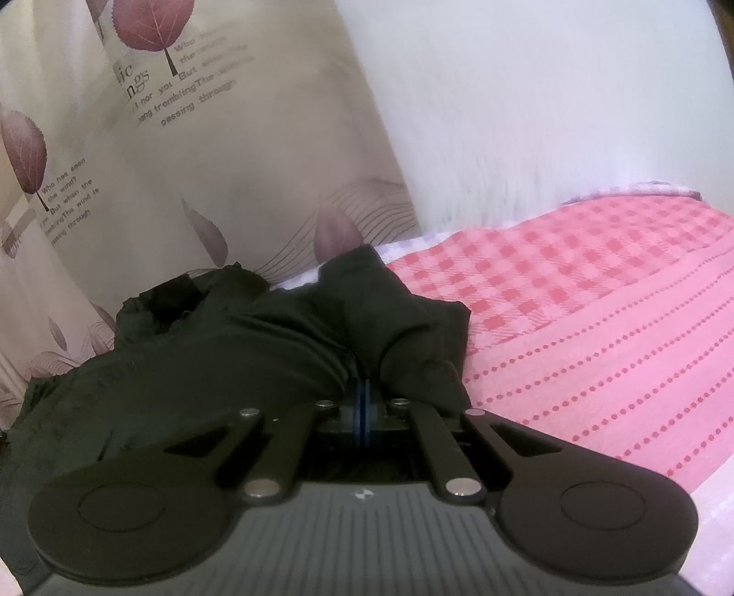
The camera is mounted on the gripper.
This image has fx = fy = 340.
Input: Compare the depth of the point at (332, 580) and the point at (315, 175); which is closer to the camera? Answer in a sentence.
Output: The point at (332, 580) is closer.
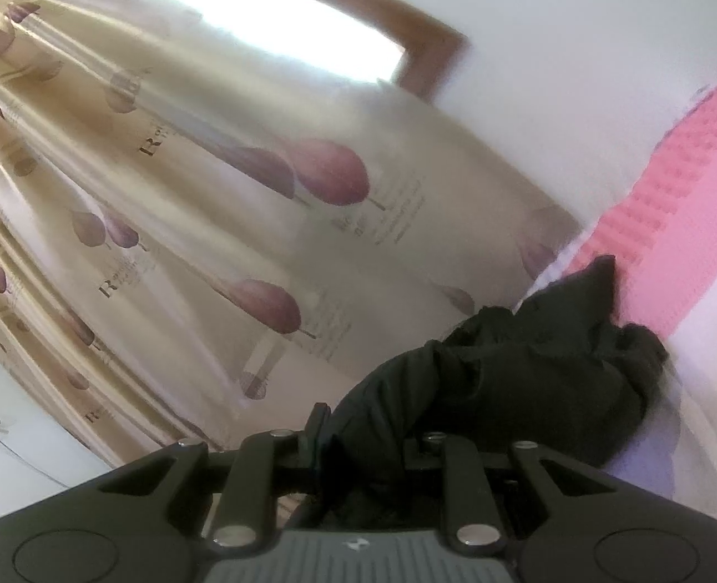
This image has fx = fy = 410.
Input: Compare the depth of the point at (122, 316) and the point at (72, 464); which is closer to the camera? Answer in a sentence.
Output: The point at (122, 316) is closer.
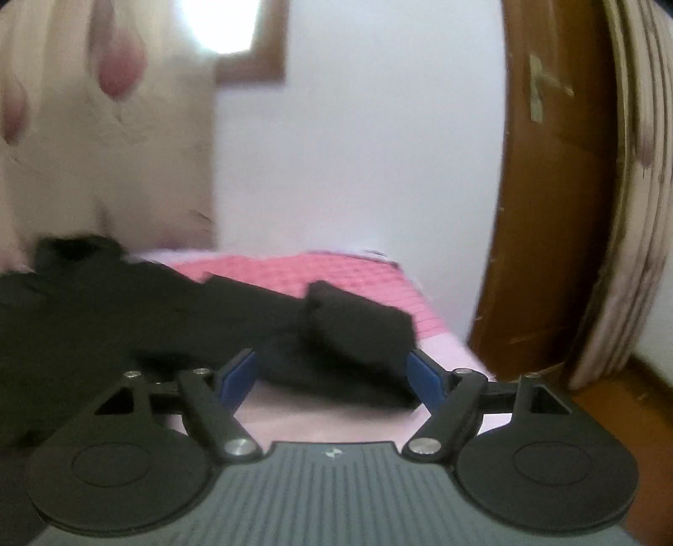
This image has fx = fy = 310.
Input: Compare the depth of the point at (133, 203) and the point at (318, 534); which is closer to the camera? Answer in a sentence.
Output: The point at (318, 534) is closer.
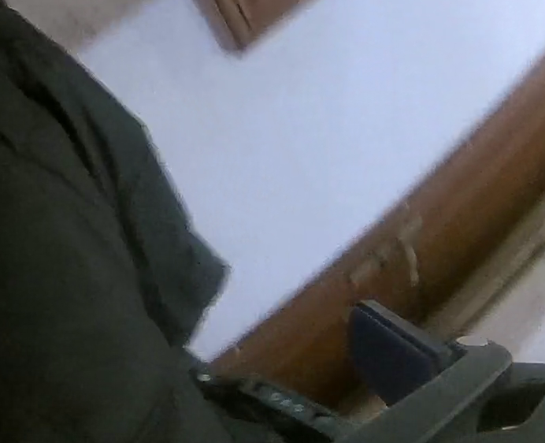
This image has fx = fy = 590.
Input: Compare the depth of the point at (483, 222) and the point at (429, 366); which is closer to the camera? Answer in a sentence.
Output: The point at (429, 366) is closer.
